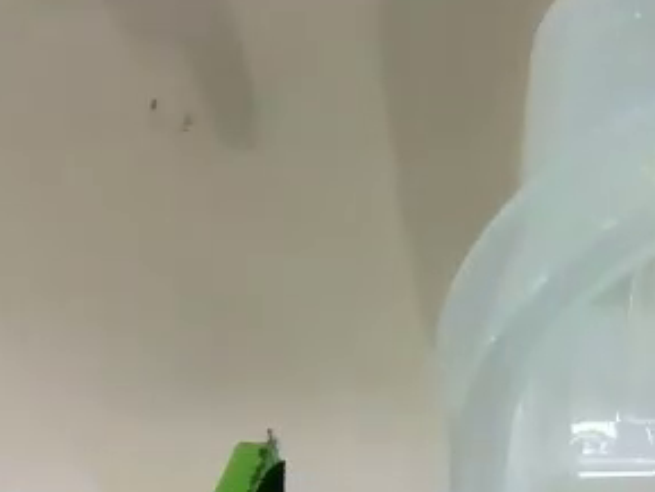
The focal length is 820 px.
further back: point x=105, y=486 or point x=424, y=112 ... point x=105, y=486
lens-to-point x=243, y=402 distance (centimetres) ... 23.2
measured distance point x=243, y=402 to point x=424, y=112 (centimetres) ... 10.5
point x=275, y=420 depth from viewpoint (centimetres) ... 23.5
